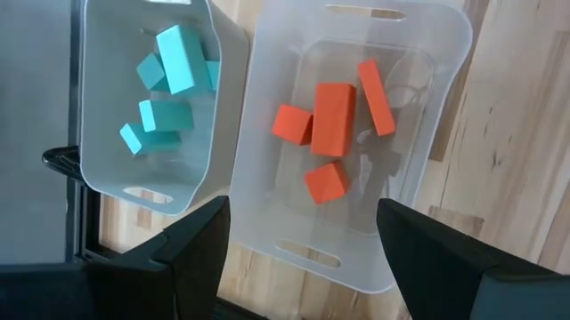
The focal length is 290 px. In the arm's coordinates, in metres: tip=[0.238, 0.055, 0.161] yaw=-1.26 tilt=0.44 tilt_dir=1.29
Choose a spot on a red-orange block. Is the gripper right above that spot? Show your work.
Red-orange block: at (327, 180)
Spot straight below the gripper: (366, 163)
Gap right in the image ≈ -0.029 m
Gap up in the image ≈ -0.012 m
Image right, in the arm's axes = (cos(yaw), sin(yaw)) = (cos(-1.26), sin(-1.26)) = (0.306, -0.952)
Image up, in the arm's axes = (-sin(yaw), cos(yaw)) = (0.952, 0.306)
Move = gap right · image right + gap up · image up = -0.029 · (0.306, -0.952) + (-0.012) · (0.952, 0.306) = (-0.020, 0.024) m
Target = tip + move = (0.238, 0.055) + (-0.020, 0.024) = (0.218, 0.079) m
Distance to move = √((-0.020)² + 0.024²) = 0.031 m
Lined up (within 0.02 m)? 0.031 ≥ 0.02, so no
